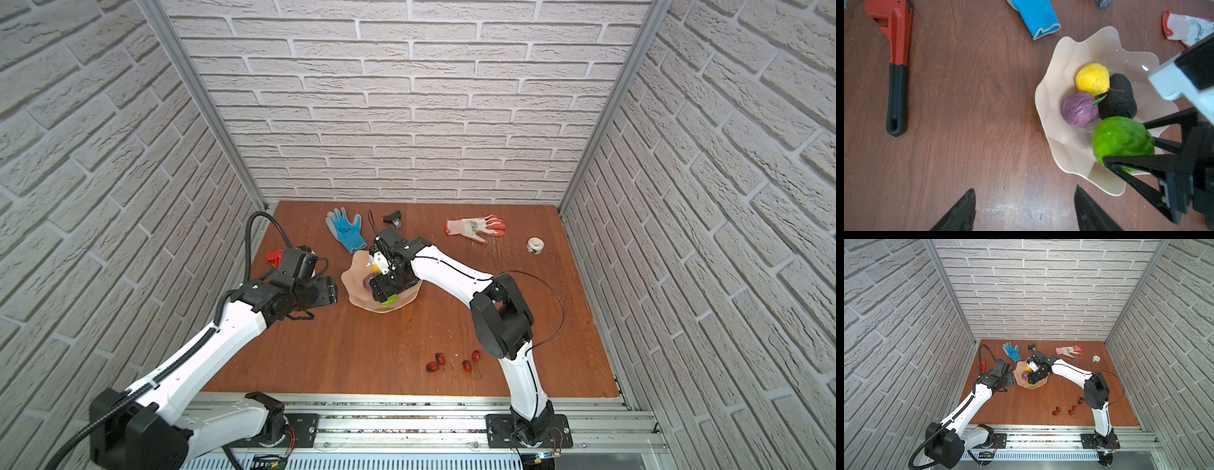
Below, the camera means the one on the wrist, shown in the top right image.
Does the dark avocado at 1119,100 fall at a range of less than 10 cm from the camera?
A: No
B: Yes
A
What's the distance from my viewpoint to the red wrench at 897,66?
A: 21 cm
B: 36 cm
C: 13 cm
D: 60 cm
A
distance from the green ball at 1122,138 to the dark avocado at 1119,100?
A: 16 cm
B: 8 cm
B
